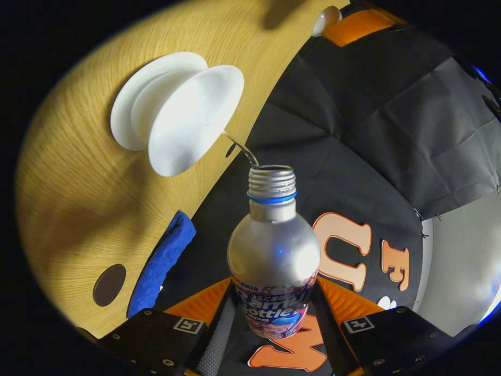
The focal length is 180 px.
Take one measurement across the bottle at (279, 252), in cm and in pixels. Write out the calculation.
Real span ≈ 5.5 cm
Endpoints: (227, 252), (319, 252)
Span in pixels = 319 − 227 = 92 px
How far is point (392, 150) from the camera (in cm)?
68.2
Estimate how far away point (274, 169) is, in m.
0.088
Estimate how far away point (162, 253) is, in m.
0.237
